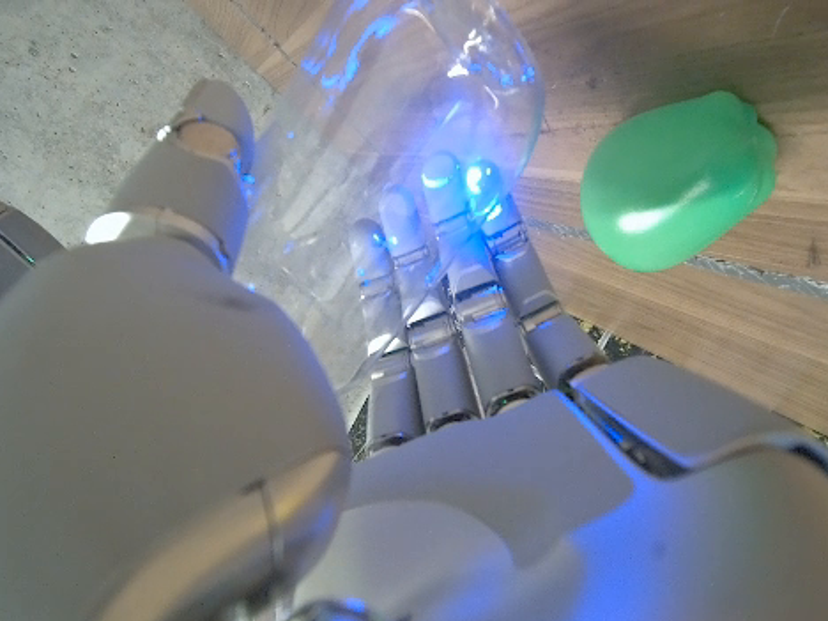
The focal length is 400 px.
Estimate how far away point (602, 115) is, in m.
0.230
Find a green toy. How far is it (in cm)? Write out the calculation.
Pixel: (680, 176)
Opposite edges: (634, 119), (717, 236)
Apparent size = sqrt((717 - 634)**2 + (236 - 119)**2) = 143 px
Real size ~ 6.2 cm
Distance = focal length * real size / apparent size = 400 * 6.2 / 143 = 17.3 cm
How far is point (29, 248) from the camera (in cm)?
24.0
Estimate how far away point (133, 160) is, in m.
0.656
